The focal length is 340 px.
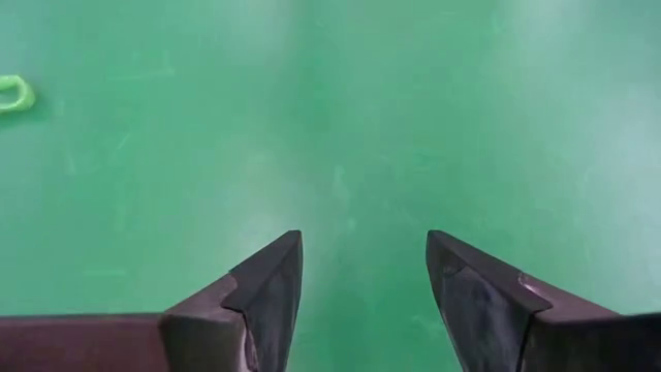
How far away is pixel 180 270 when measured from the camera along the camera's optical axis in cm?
16.4

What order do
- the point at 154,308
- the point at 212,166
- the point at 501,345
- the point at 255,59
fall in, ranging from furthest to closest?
the point at 255,59 > the point at 212,166 > the point at 154,308 > the point at 501,345

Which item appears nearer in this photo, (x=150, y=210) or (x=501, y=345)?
(x=501, y=345)

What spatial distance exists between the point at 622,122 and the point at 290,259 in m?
0.209

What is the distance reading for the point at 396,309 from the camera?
6.15 inches

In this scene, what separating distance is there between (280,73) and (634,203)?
0.205 m

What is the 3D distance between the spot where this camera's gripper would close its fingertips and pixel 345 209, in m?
0.064

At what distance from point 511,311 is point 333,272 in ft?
0.348

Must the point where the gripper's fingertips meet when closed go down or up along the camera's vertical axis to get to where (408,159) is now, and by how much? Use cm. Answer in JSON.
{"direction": "up", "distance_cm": 3.5}

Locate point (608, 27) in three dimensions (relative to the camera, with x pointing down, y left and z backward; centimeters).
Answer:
(-10.2, -17.3, -20.8)

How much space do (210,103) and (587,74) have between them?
0.734ft

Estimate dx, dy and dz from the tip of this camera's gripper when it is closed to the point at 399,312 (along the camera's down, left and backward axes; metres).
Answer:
(0.039, -0.021, -0.046)

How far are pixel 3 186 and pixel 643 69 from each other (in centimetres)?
37.1

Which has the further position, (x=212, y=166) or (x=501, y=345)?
(x=212, y=166)

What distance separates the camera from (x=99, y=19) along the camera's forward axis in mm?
215

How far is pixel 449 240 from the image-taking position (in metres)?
0.097

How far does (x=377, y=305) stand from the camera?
0.157 metres

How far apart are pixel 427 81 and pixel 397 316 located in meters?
0.132

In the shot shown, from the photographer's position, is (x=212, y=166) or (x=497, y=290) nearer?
(x=497, y=290)

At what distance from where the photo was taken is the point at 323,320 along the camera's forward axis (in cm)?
15.5

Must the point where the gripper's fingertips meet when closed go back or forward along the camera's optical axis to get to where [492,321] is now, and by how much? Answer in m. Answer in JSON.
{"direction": "back", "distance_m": 0.040}

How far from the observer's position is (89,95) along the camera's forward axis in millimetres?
197

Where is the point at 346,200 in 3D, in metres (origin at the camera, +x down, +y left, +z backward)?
(0.006, -0.007, -0.174)

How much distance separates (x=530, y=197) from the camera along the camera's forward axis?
6.82 inches

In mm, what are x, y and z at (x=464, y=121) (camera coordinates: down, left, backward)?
(-38, -74, -188)

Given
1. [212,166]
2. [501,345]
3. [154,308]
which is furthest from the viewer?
[212,166]

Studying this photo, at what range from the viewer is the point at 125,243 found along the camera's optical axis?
0.551ft
